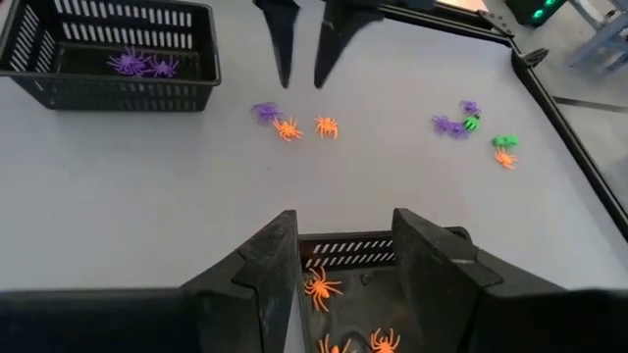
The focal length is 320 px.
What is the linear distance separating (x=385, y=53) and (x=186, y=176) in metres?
0.320

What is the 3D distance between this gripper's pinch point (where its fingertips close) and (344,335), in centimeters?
16.7

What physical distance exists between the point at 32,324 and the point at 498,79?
1.906 ft

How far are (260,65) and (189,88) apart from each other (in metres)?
0.116

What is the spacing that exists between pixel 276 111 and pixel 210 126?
69mm

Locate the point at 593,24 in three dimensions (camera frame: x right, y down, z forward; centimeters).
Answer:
(255.9, -140.7, 294.6)

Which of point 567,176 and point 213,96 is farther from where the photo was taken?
point 567,176

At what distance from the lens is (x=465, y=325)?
0.065 metres

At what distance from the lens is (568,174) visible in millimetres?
416

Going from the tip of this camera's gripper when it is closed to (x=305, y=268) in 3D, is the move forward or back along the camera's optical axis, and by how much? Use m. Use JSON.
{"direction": "forward", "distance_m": 0.144}

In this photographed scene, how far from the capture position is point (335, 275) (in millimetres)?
263

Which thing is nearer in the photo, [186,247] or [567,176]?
[186,247]

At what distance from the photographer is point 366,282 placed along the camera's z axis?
267 millimetres

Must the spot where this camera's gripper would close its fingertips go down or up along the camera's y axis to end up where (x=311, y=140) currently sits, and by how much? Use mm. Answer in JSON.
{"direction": "up", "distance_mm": 55}

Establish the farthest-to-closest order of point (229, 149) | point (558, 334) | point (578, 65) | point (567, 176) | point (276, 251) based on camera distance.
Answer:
point (578, 65)
point (567, 176)
point (229, 149)
point (276, 251)
point (558, 334)

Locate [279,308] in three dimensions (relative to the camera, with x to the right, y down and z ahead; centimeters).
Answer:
(-0.9, 3.2, 7.8)

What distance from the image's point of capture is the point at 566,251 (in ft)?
1.136

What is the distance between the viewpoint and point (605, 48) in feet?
9.330

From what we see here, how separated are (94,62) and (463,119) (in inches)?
16.56

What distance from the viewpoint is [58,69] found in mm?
290

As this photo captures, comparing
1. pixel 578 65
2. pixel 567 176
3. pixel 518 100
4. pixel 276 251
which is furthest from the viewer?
pixel 578 65

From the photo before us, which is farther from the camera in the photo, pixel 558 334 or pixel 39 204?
pixel 39 204

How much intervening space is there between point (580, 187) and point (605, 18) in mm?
3765

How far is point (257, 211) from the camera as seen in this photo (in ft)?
0.909

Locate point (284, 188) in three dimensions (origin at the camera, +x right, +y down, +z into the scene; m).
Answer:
(-0.030, 0.012, 0.294)

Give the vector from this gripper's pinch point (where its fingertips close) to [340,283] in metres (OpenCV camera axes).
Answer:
(0.009, 0.069, 0.151)

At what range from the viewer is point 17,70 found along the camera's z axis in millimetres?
241
